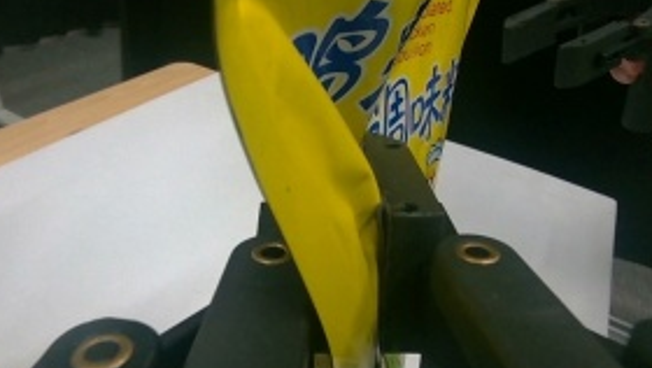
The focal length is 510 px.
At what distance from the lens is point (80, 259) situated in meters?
0.361

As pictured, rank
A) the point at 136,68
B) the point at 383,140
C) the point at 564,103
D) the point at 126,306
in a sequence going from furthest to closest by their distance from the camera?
the point at 136,68 > the point at 564,103 > the point at 126,306 > the point at 383,140

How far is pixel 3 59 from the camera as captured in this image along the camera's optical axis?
2.207 metres

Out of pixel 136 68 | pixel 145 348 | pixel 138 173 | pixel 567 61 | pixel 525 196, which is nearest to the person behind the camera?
pixel 145 348

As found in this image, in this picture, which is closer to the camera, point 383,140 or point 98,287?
point 383,140

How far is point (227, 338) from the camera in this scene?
61 mm

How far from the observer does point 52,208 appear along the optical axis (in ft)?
1.323

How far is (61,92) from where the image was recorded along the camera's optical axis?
2.013 meters

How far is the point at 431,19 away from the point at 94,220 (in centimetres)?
35.7

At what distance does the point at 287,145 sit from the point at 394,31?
0.038 m

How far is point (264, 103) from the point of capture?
69 mm

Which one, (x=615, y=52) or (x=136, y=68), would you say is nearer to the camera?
(x=615, y=52)

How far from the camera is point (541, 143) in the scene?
770mm

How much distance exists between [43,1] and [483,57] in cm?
229.1

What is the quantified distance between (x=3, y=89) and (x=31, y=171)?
185.5cm

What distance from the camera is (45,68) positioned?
2177 mm

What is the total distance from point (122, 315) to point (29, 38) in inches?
97.47

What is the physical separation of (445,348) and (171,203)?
1.267 feet

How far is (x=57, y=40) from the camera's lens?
2469 millimetres

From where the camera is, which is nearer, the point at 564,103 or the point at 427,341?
the point at 427,341

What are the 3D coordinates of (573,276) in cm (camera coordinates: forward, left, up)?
(42.4, -20.7, -7.7)

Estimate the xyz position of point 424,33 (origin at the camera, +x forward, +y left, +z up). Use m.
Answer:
(0.117, -0.022, 0.034)

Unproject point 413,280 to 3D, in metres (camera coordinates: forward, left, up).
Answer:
(0.081, -0.014, -0.016)
